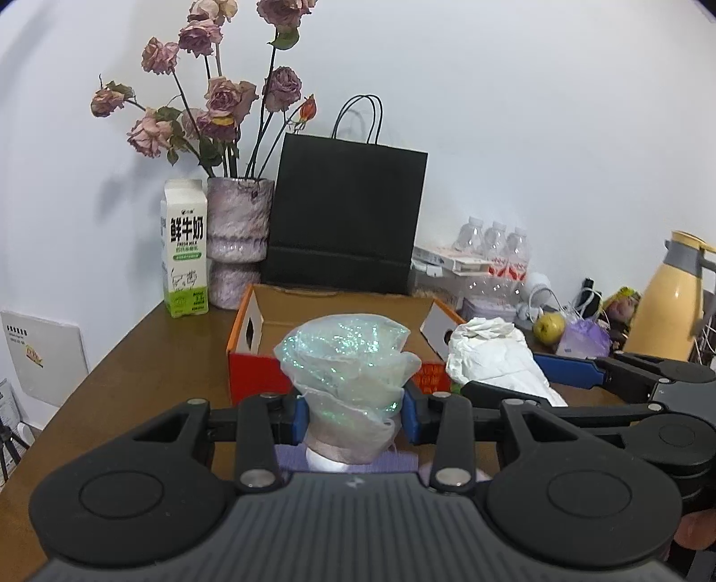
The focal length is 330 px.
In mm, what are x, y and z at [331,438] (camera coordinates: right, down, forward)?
(-10, 53, 120)

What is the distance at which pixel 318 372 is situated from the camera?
121mm

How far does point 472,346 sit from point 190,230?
485mm

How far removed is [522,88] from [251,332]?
30.62 inches

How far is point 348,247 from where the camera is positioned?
585 millimetres

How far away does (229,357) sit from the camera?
12.77 inches

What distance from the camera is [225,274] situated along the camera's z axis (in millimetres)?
577

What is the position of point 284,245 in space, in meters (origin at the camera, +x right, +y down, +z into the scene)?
(-0.125, -0.094, 0.572)

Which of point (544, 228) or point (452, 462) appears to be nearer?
point (452, 462)

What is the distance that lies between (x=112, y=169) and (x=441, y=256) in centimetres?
74.7

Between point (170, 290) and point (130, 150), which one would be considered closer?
point (170, 290)

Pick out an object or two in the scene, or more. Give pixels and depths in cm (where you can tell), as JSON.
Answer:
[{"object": "apple", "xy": [549, 325], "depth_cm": 61.5}, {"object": "yellow thermos", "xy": [671, 295]}, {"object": "iridescent plastic bag", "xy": [347, 371], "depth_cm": 12.0}, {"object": "red cardboard box", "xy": [251, 353]}, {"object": "milk carton", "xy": [184, 250], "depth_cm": 50.4}, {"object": "black paper bag", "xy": [344, 215], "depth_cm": 56.7}]

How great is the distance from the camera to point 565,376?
0.184m

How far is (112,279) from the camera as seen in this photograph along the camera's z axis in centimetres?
65.7

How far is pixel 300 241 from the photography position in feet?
1.883

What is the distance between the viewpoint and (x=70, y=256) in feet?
2.038

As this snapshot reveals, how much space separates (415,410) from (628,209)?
3.435 feet

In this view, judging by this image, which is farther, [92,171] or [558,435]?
[92,171]
